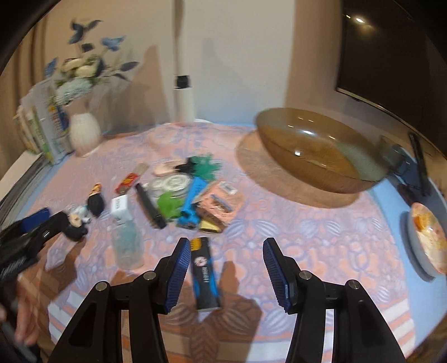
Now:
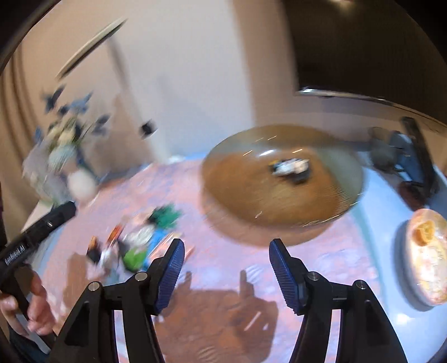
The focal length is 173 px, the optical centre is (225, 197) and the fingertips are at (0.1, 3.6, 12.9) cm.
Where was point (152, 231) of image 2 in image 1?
[189, 178]
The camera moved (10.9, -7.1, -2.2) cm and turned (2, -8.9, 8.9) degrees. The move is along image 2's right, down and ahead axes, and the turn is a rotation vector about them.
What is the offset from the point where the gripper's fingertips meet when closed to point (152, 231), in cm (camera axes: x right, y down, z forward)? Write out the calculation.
In image 1: (189, 178)
Lens distortion: too large to triangulate
Depth ≈ 27.6 cm
Right of the camera ≈ -12.5 cm
Down from the camera ≈ 5.8 cm
Offset = (right, down, depth) - fingertips = (-12.5, 5.8, 27.6) - (0.1, 3.6, 12.9) = (-12.6, 2.2, 14.7) cm
Between the fingers? no
